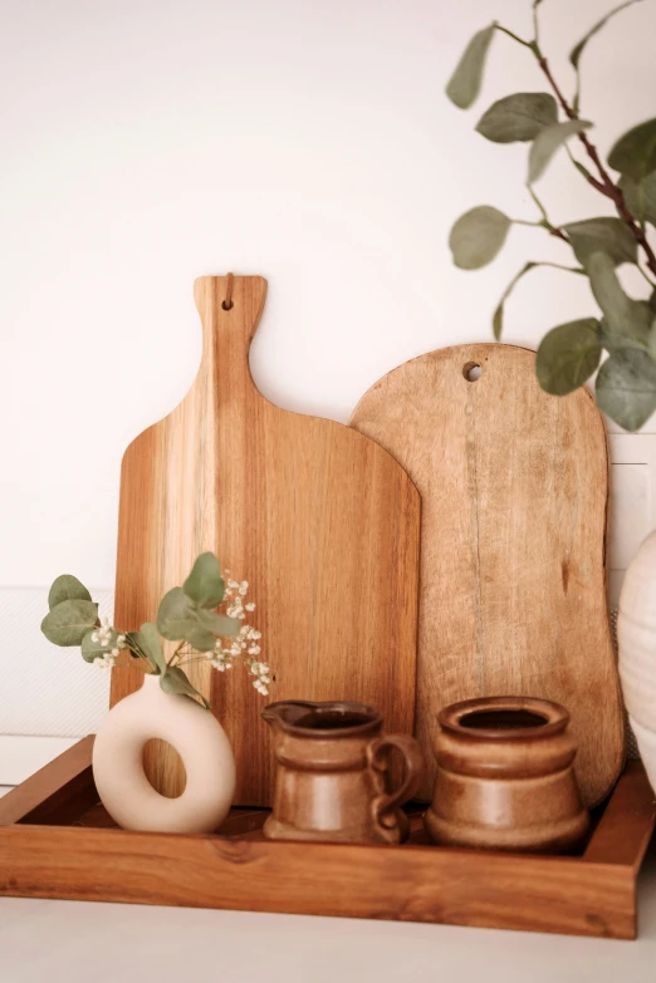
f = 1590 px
What's the camera depth reading for the brown ceramic pot seen at [505, 777]? Tell me briefly.
Roughly 39.5 inches.
More than 17 inches between the camera and the mug handle seen at [404, 790]? Return a boolean.
True
Work out how far the white ceramic planter seen at [190, 748] is from the camera's viewpoint. Tell me briefly.
Close to 42.2 inches.
how far is the wooden serving board seen at [270, 540] from the eucalyptus sprig seen at [172, 625] in real life
Tell me briefly.
roughly 6.2 inches
